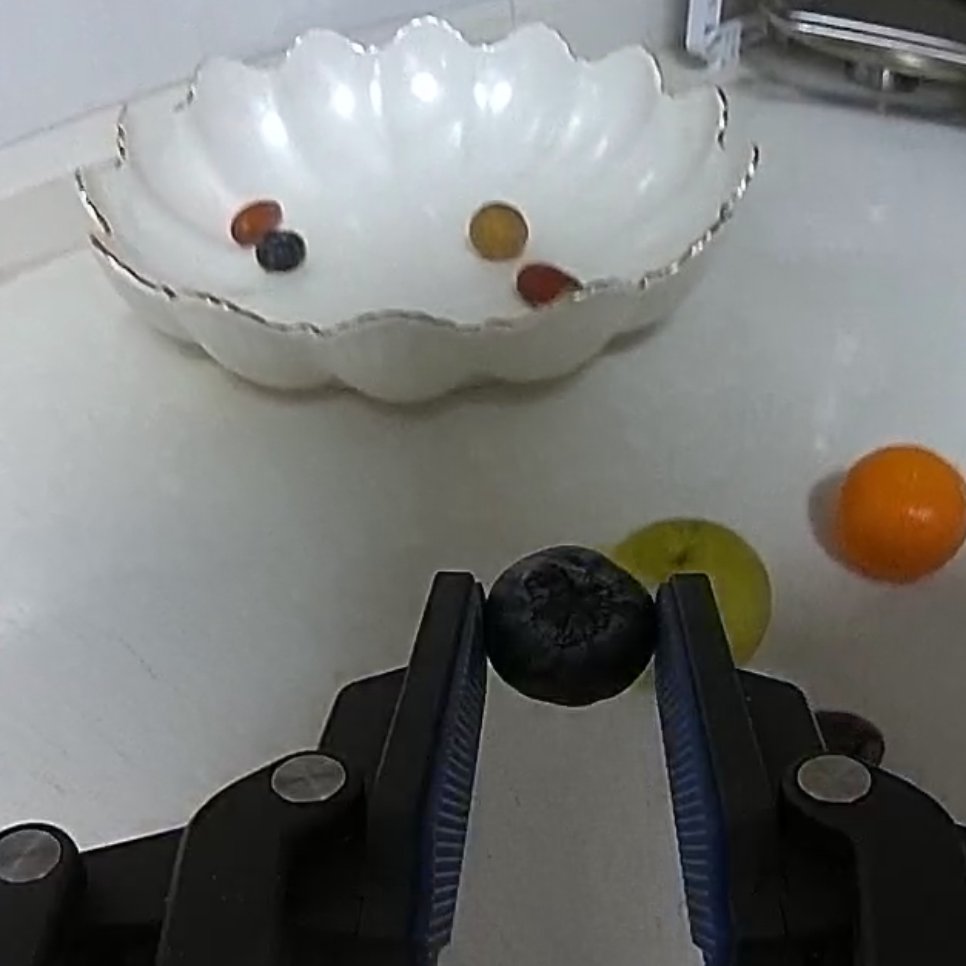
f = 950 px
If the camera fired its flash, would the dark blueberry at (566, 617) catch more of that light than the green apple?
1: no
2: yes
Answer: 2
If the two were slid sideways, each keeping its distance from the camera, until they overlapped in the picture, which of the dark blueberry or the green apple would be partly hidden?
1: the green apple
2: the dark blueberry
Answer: 1
